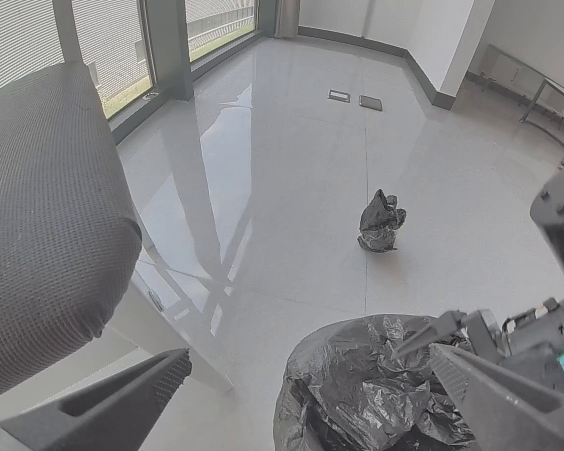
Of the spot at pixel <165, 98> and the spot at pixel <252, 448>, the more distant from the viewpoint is the spot at pixel <165, 98>.
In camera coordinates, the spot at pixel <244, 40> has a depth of 1.644 m.
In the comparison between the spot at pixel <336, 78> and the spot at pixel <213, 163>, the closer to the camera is the spot at pixel <213, 163>.
